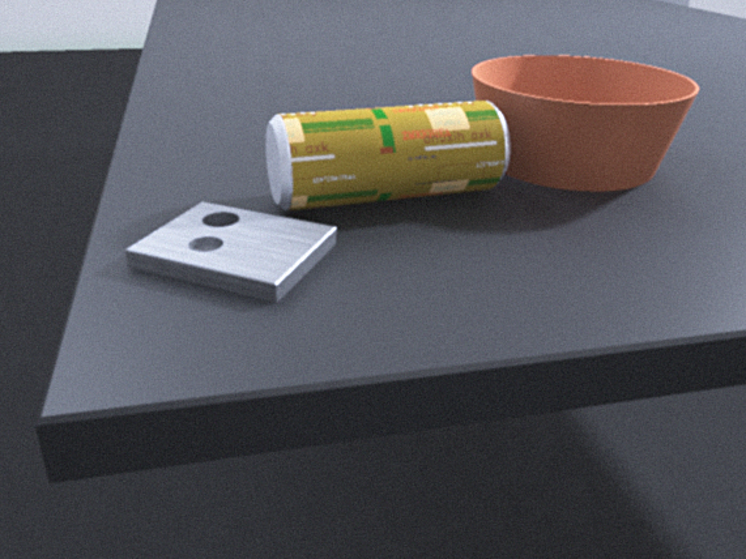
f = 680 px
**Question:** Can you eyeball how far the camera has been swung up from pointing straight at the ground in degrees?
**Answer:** 61 degrees

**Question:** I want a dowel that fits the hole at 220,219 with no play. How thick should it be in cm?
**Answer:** 2 centimeters

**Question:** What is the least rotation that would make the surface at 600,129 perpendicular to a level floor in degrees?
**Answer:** 13 degrees

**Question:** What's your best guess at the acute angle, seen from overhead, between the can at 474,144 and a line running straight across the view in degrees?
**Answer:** 18 degrees

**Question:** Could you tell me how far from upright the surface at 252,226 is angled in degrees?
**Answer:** 90 degrees

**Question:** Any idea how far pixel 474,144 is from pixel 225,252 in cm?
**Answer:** 15 centimeters

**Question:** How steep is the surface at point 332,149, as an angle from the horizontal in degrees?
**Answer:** 60 degrees

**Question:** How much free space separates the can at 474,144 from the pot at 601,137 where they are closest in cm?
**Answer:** 1 centimeter

